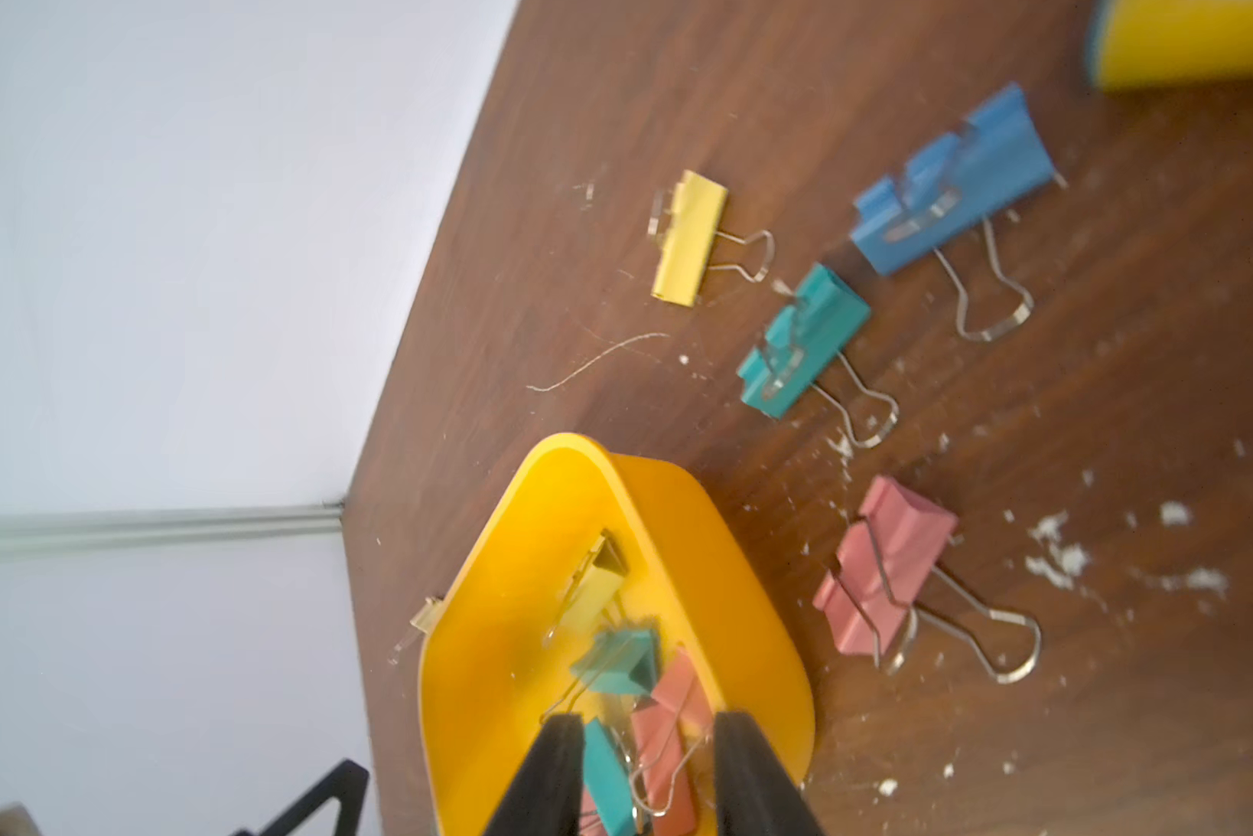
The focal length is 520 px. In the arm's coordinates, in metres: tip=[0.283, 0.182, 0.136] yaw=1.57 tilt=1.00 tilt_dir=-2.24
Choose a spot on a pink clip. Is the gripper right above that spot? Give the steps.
Pink clip: pixel (883, 578)
Spot straight below the gripper: (910, 635)
Error right in the image ≈ -0.003 m
Error up in the image ≈ 0.018 m
Image right, in the arm's axes = (cos(yaw), sin(yaw)) = (cos(1.57), sin(1.57)) = (0.001, 1.000)
Image up, in the arm's axes = (-sin(yaw), cos(yaw)) = (-1.000, 0.001)
Move = error right × image right + error up × image up = -0.003 × (0.001, 1.000) + 0.018 × (-1.000, 0.001) = (-0.018, -0.003) m
New position = tip + move = (0.283, 0.182) + (-0.018, -0.003) = (0.265, 0.179) m
Length of the move = √((-0.018)² + (-0.003)²) = 0.018 m
Lined up (within 0.02 m)? 0.018 < 0.02, so yes
